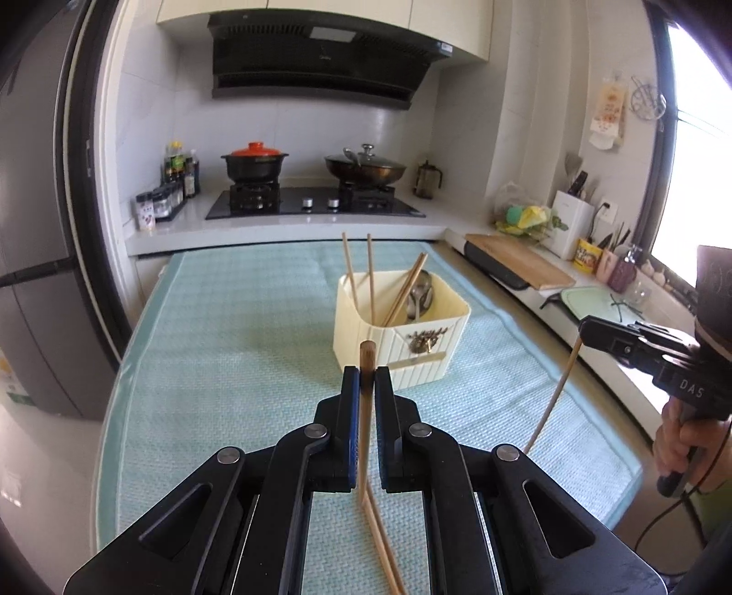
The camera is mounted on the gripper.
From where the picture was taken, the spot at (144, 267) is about 652 mm away.
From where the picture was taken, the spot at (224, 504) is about 49 mm away.
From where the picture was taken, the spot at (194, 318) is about 461 mm away.
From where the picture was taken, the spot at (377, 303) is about 425 mm away.
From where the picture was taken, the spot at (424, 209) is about 1087 mm away.
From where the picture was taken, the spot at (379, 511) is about 240 mm away.
